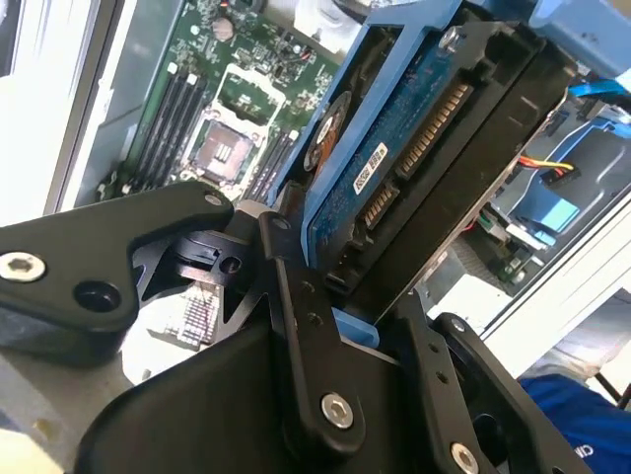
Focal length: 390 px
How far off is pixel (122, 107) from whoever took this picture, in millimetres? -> 349 mm
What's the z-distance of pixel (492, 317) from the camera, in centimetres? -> 38.7 cm
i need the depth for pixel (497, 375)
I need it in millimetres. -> 101 mm
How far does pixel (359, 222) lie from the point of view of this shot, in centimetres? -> 10.6 cm
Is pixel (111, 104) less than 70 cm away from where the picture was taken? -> yes
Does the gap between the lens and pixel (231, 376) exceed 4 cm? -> yes
